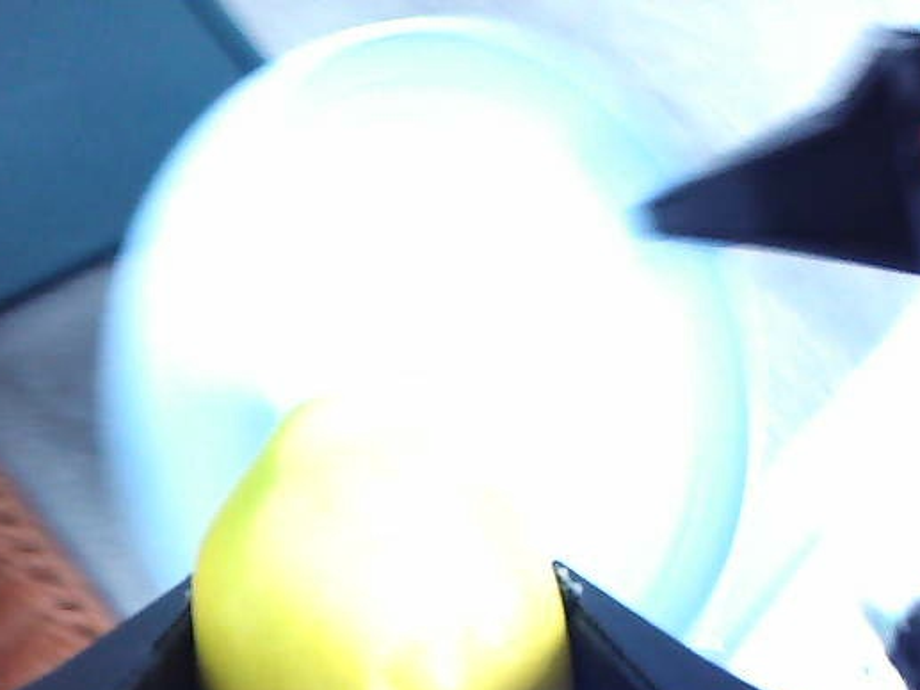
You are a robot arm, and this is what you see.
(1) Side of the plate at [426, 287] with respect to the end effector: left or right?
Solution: Right, that's it.
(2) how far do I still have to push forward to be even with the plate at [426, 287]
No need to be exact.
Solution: 11 centimeters in the pointing direction.
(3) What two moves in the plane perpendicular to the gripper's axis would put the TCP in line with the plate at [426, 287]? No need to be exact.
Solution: It's 1 centimeter to the right and 3 centimeters up in the gripper's frame.
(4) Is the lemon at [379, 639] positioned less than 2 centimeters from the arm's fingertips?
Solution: Nope.
